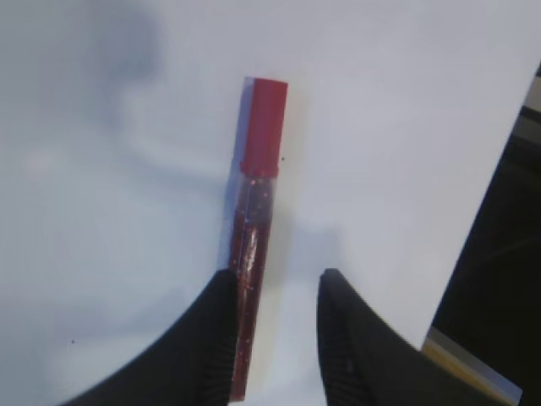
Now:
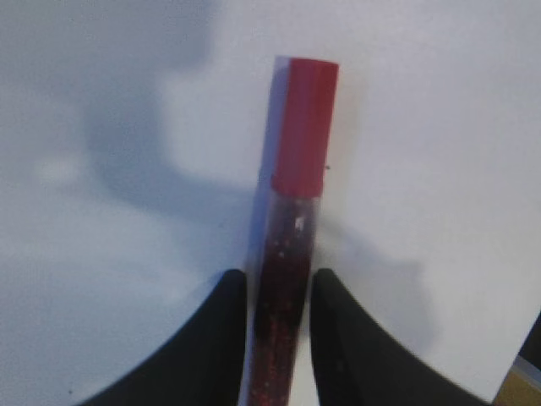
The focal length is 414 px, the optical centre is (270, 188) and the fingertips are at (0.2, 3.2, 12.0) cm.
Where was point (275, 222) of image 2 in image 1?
[242, 197]
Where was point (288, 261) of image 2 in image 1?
[252, 228]
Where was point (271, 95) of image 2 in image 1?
[241, 104]
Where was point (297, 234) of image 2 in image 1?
[258, 206]
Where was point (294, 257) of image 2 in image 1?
[256, 225]
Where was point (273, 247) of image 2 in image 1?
[240, 215]
